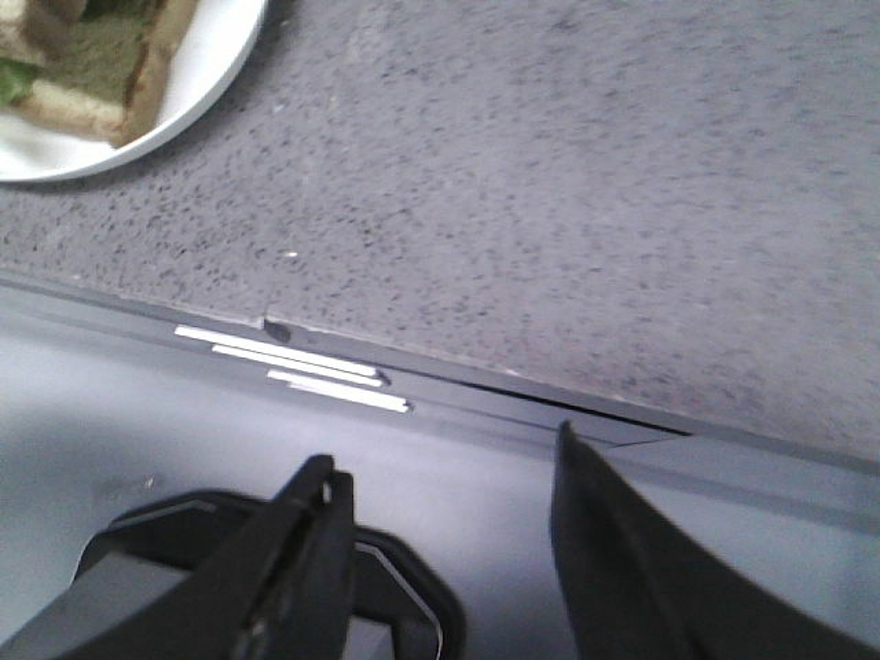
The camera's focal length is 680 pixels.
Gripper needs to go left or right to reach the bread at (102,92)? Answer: left
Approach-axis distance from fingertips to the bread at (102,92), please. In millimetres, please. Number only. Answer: 169
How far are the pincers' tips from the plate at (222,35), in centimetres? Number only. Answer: 23.0
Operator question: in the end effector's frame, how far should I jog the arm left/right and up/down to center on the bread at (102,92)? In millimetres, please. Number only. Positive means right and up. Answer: [-129, 59]
